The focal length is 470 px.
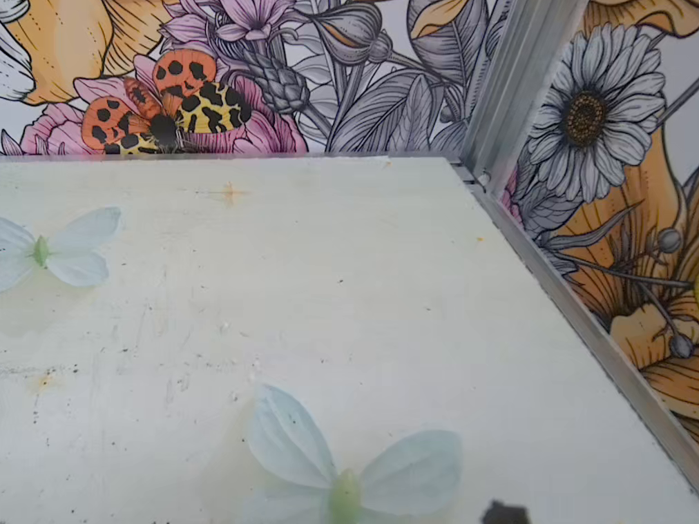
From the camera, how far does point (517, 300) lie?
0.327 metres

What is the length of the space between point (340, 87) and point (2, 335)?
0.342 metres

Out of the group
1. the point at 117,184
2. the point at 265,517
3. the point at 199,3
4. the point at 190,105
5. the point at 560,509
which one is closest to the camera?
the point at 265,517

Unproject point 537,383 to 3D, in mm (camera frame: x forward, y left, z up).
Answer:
(280, -100, -64)

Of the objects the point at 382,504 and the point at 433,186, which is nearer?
the point at 382,504

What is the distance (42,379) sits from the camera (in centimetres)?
21.2

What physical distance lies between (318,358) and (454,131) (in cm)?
31.9

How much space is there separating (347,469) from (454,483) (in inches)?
1.94

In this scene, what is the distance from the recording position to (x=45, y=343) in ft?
0.745

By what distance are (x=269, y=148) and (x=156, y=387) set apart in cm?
28.4

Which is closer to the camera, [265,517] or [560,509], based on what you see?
[265,517]

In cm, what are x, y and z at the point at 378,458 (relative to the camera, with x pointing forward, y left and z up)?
(22.4, -1.2, -8.8)

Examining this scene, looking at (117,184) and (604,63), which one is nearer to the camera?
(117,184)

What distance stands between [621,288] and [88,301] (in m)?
0.380

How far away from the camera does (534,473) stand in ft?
0.781

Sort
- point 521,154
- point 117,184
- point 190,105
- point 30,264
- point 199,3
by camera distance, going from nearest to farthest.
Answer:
1. point 30,264
2. point 117,184
3. point 199,3
4. point 190,105
5. point 521,154

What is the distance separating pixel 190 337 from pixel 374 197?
0.619 feet

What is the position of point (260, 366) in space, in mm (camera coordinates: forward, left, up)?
(247, 49, -54)

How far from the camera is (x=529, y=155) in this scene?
46.1 cm

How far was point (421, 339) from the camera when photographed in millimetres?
286

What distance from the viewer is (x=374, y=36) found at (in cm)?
42.7

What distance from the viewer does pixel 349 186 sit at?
0.383 meters

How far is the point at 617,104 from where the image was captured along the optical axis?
0.390 meters
